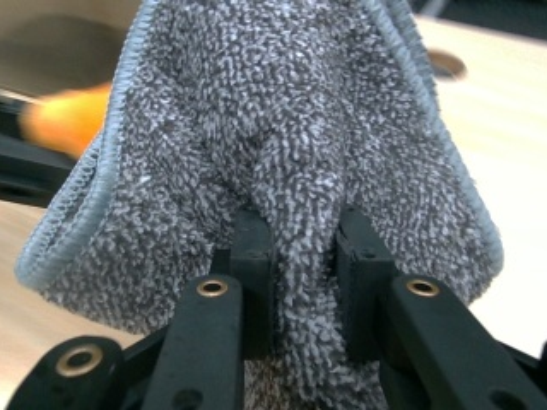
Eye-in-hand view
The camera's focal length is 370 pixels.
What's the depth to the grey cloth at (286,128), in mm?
The depth is 88 mm.
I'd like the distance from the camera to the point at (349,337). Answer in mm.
79 mm or so.
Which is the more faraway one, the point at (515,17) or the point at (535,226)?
I'd go with the point at (515,17).
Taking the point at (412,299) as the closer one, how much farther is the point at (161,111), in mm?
Depth difference is 24 mm.
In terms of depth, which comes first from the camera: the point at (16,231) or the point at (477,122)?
The point at (16,231).
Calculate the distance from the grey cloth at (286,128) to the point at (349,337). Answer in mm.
Roughly 49 mm in a straight line.
